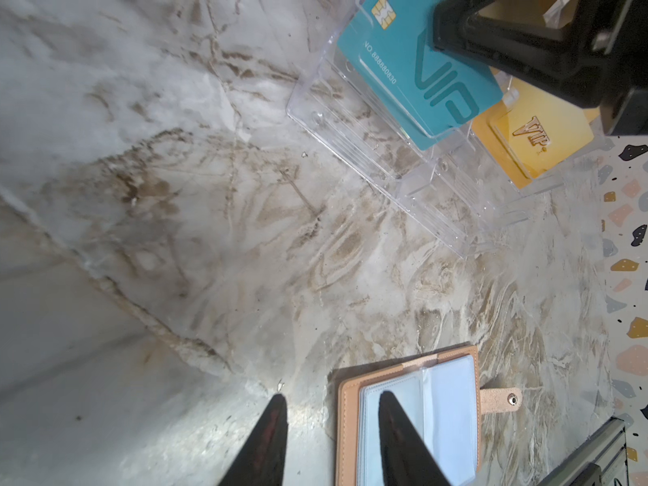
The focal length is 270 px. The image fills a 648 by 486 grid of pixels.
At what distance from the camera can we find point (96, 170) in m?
0.116

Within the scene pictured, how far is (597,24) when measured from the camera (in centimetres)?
10.7

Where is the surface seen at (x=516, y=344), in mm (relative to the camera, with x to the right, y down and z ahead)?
(220, 109, 300)

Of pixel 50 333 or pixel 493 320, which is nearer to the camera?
pixel 50 333

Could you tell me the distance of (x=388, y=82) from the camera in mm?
169

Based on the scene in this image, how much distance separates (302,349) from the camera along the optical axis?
0.514ft

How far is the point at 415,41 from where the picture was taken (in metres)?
0.152

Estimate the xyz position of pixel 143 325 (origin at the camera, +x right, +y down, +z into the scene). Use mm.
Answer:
(-77, 33, 118)

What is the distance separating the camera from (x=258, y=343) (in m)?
0.143

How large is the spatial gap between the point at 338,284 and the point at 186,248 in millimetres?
89

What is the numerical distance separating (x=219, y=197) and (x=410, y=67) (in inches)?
5.07

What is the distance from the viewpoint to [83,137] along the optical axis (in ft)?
0.377

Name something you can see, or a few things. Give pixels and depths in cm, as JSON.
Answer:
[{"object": "round snap button", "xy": [513, 399], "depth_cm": 25.8}]

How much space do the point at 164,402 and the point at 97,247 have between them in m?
0.067

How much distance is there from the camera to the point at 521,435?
11.41 inches

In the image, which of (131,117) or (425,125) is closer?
(131,117)

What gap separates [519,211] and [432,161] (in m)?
0.175

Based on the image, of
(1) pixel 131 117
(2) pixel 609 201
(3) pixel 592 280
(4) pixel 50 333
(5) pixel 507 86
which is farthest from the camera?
(2) pixel 609 201
